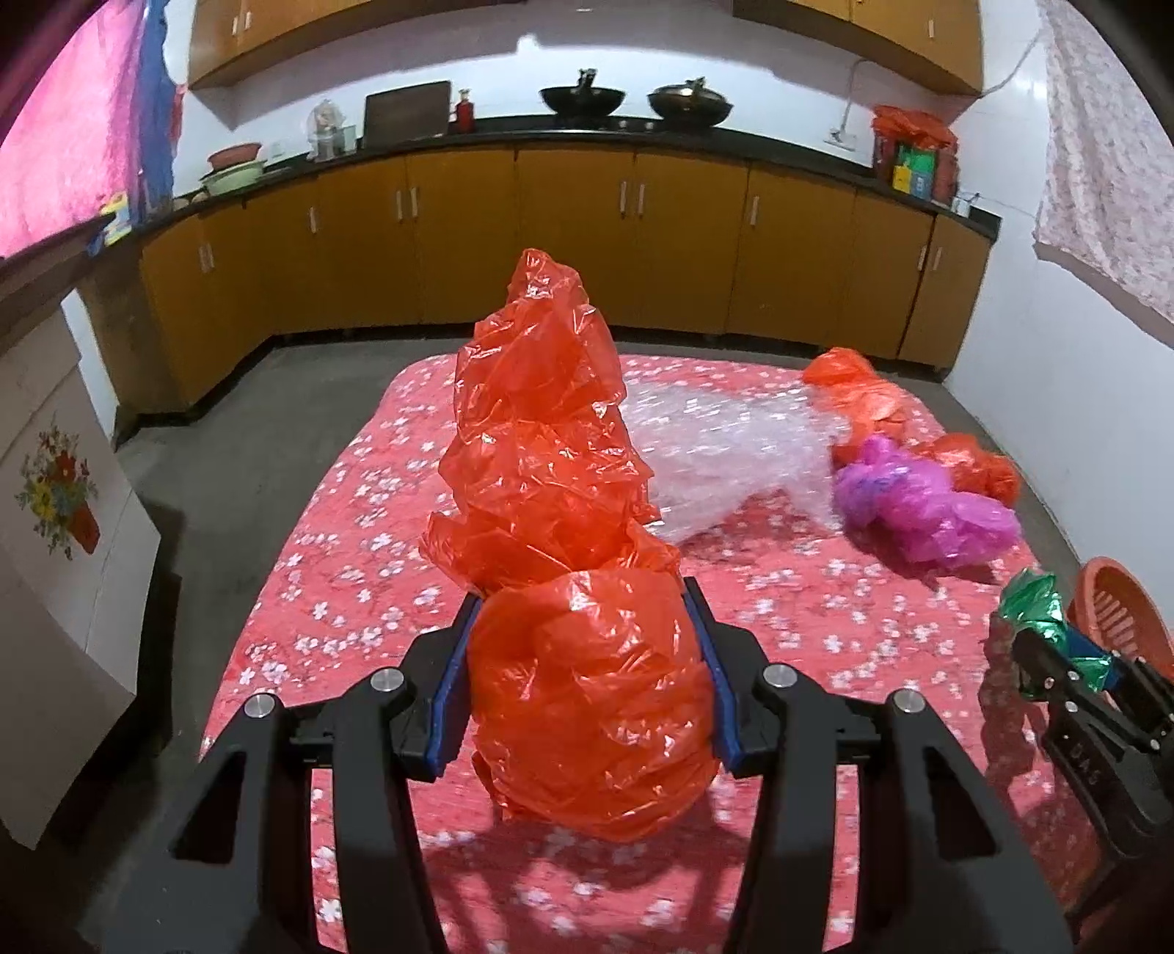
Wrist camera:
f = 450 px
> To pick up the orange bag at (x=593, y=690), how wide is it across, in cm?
4.9 cm
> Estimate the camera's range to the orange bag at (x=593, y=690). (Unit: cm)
7.6 cm
